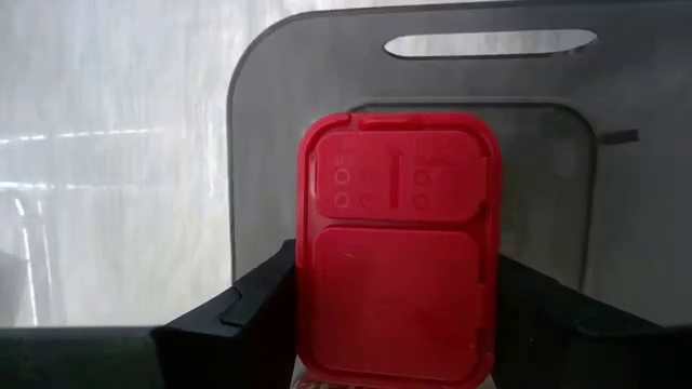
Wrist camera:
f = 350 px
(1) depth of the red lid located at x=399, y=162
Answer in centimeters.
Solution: 8.0 centimeters.
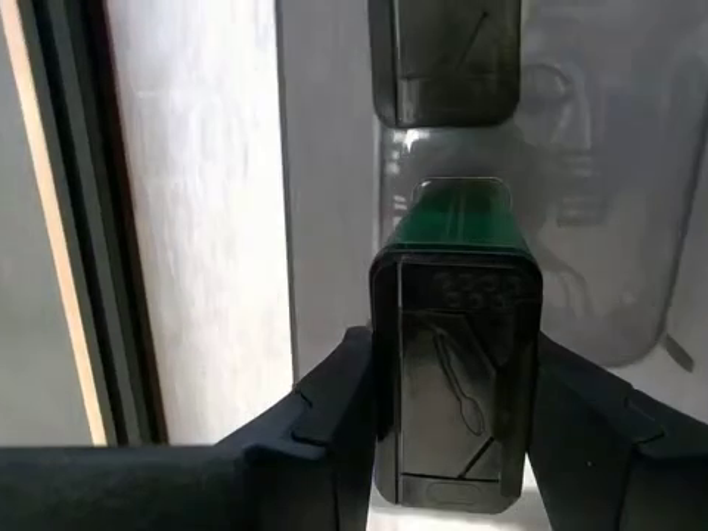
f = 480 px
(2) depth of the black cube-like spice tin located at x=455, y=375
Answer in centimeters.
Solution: 8.2 centimeters.
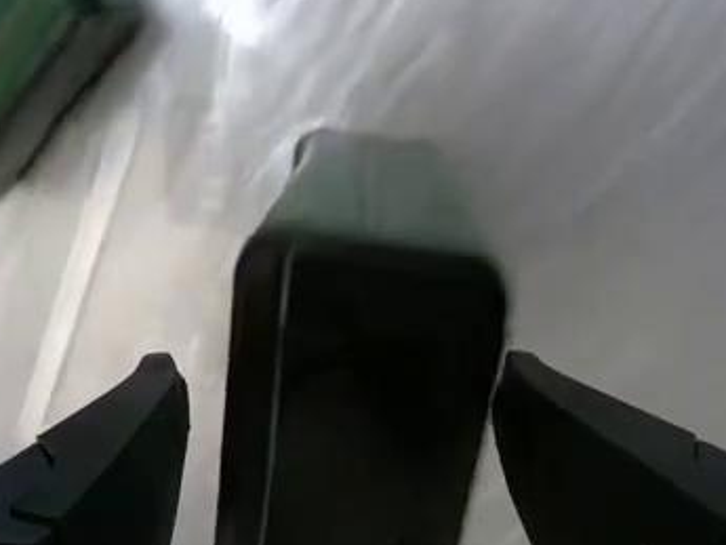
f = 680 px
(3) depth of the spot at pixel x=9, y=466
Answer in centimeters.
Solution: 6.5 centimeters.
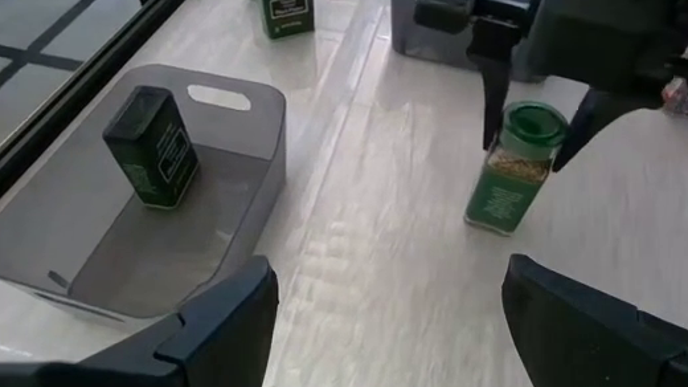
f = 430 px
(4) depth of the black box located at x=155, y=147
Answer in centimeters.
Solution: 35.1 centimeters.
